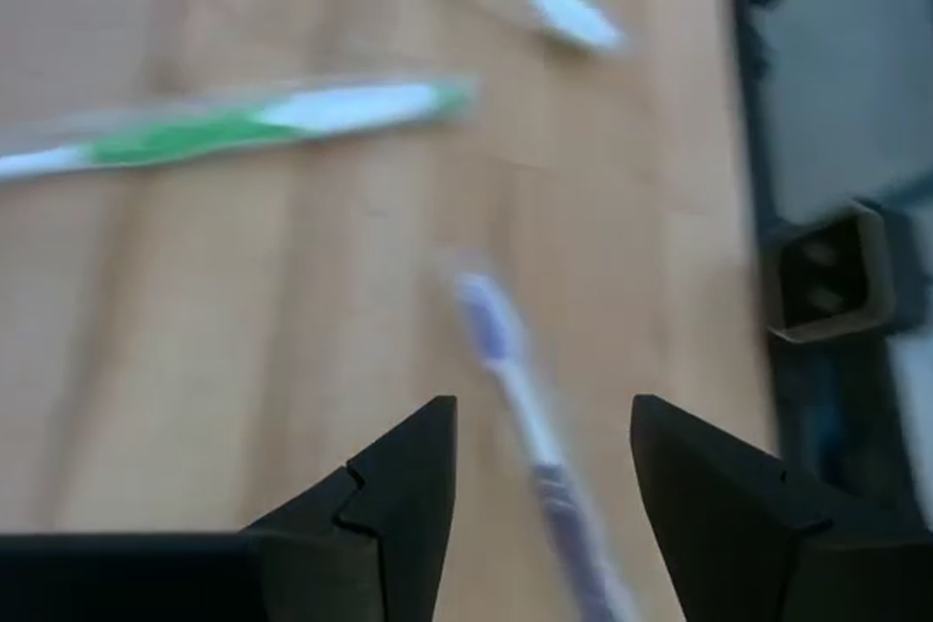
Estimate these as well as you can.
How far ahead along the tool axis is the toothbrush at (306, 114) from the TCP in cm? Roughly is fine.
10 cm
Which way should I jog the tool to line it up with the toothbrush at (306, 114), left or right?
left
